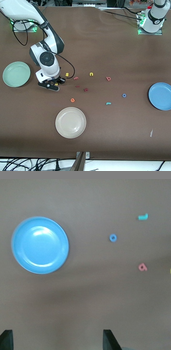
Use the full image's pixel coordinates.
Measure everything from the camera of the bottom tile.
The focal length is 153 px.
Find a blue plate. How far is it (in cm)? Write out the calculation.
Position in the image: (40, 245)
Edge pixels: (19, 224), (60, 266)
Size in pixels = √((60 − 19)² + (266 − 224)²) = 59 px
Real size ≈ 20.2 cm
Depth = focal length × real size / size in pixels = 153 × 20.2 / 59 = 52.4 cm
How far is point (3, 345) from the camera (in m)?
0.127
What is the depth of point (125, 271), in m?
0.586
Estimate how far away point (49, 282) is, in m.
0.594
